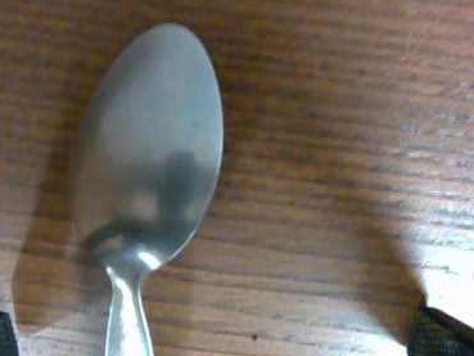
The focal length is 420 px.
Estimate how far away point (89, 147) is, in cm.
8.1
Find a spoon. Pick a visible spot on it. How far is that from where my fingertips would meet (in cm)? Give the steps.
Where the fingertips would meet: pixel (212, 332), depth ≈ 9.5 cm
Spoon: pixel (147, 152), depth ≈ 7.9 cm
Ahead = object depth - fingertip depth = 7.9 - 9.5 = -1.6 cm
Right of the fingertips ≈ -1.2 cm
Down from the fingertips ≈ -4.0 cm
Distance = sqrt(ahead^2 + right^2 + down^2) = sqrt((-1.6)^2 + (-1.2)^2 + (-4.0)^2) = 4.5 cm
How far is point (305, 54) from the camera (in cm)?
7.8
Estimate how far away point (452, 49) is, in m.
0.076
